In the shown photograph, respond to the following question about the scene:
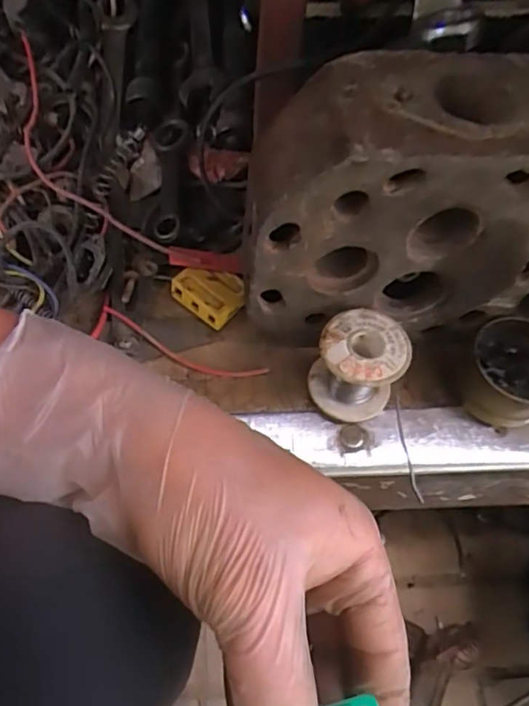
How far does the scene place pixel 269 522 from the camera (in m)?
0.165

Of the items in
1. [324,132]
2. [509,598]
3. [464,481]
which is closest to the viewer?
[324,132]

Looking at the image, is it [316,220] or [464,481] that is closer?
[316,220]

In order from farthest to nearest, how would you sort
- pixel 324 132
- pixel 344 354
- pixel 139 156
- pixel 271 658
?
pixel 139 156 → pixel 344 354 → pixel 324 132 → pixel 271 658

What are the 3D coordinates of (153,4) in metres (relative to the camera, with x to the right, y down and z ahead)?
(-0.095, -0.283, 0.529)

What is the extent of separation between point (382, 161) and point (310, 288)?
0.092m

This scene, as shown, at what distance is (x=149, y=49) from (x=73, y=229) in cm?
16.2

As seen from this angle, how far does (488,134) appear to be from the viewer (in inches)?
12.03

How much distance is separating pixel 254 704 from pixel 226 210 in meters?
0.346

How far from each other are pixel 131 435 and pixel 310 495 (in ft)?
0.189

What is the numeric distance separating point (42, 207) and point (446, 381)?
0.320 meters

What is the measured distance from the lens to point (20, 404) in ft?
0.591

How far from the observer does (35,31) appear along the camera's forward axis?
48.4cm

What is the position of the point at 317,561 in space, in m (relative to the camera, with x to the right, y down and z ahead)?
(0.016, 0.065, 0.173)

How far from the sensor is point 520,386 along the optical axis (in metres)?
0.405

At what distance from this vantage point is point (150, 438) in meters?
0.173

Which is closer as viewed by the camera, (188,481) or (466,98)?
(188,481)

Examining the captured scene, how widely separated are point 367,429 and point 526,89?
0.203 meters

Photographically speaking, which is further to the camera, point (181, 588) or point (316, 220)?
point (316, 220)

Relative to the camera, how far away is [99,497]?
0.176m

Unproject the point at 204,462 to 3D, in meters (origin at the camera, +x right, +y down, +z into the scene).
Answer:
(-0.018, 0.034, 0.169)

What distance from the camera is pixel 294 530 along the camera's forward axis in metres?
0.167

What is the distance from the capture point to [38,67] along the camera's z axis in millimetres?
488
